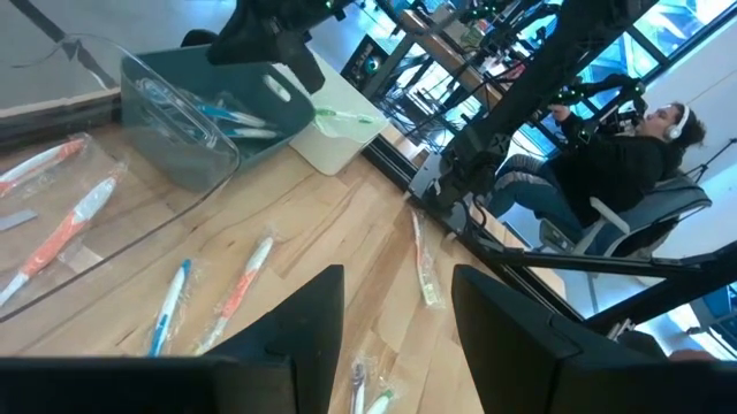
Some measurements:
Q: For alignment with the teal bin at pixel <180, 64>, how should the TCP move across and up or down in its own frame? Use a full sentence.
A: The alignment correction needed for the teal bin at pixel <180, 64> in the gripper's own frame is 22.7 centimeters left and 6.8 centimeters up.
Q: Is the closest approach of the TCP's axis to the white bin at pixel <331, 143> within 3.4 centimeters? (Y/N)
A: N.
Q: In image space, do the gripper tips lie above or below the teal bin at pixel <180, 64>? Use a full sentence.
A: The gripper tips appear below the teal bin at pixel <180, 64> in the 2D image.
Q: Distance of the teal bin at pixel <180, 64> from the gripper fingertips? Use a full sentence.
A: Right now, the teal bin at pixel <180, 64> is 42.3 centimeters from the gripper tips.
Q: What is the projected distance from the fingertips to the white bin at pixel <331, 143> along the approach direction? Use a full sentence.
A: The along-axis distance from the fingertips to the white bin at pixel <331, 143> works out to 42.9 centimeters.
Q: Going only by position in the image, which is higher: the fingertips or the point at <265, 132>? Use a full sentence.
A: The point at <265, 132> is higher in the image.
